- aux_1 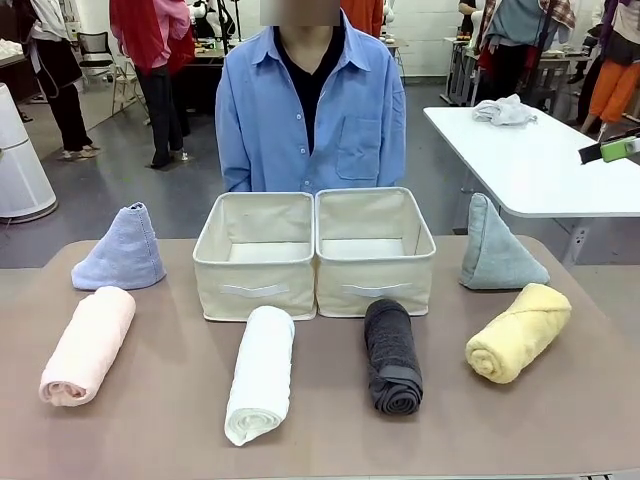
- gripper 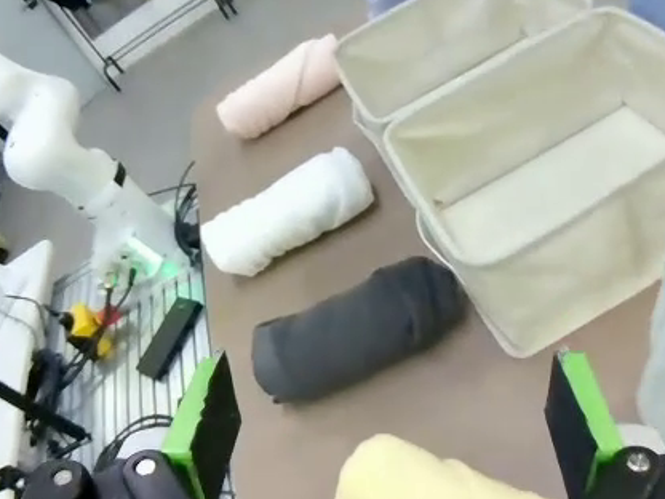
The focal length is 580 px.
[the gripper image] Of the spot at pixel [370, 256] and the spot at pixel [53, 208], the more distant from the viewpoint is the spot at pixel [53, 208].
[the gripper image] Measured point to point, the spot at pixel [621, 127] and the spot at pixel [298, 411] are 18.6 inches apart.
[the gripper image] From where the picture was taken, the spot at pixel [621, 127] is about 23.2 inches away.
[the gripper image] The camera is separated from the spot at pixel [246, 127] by 35.7 inches.
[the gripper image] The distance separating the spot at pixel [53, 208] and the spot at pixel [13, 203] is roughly 28.0 inches.
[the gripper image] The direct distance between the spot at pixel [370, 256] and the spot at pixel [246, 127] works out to 14.4 inches.
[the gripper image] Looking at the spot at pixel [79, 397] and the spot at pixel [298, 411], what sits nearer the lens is the spot at pixel [298, 411].
